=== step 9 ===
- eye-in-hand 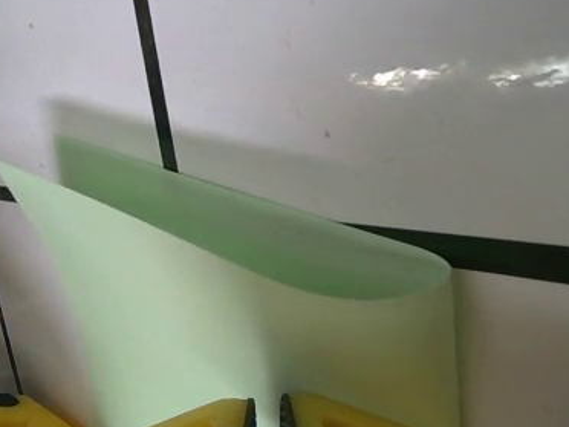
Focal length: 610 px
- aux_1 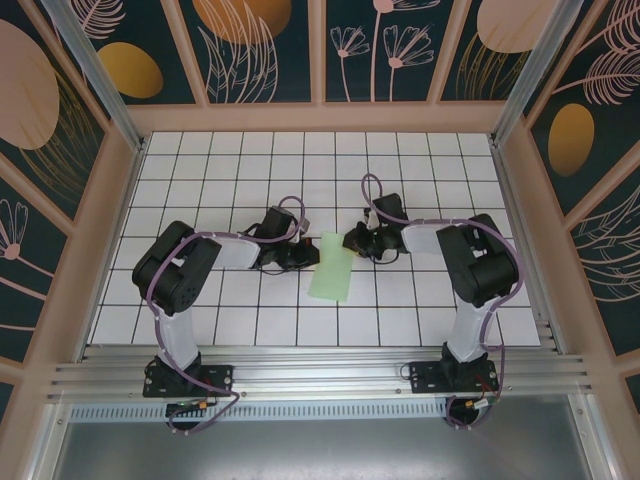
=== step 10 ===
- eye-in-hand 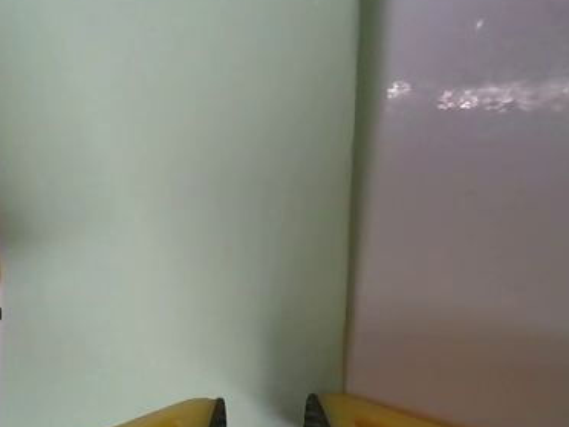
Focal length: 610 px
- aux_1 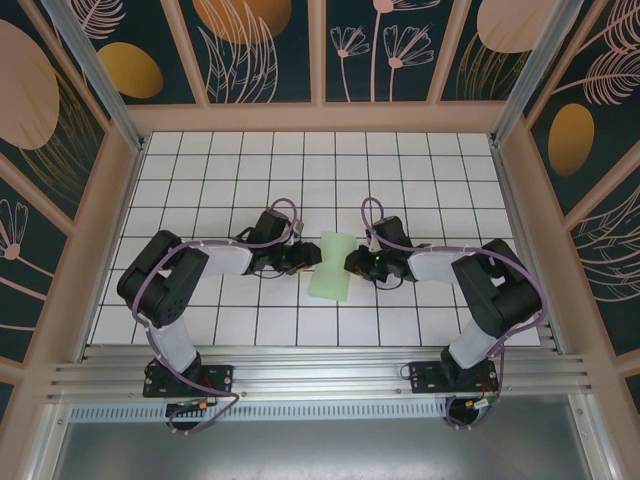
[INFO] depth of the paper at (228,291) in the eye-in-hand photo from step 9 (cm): 9.7
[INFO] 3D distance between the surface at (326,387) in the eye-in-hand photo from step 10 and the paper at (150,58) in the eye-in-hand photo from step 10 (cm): 6.0
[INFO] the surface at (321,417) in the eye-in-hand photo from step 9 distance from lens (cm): 8.1
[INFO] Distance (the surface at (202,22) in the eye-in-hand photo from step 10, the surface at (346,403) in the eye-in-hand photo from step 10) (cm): 5.9
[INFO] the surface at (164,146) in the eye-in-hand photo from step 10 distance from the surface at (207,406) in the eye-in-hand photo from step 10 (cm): 4.3
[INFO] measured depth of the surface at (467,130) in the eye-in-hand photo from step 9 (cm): 6.4
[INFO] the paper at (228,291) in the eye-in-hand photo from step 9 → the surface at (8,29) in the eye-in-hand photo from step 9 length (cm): 7.8
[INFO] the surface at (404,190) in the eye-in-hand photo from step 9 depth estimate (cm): 7.1
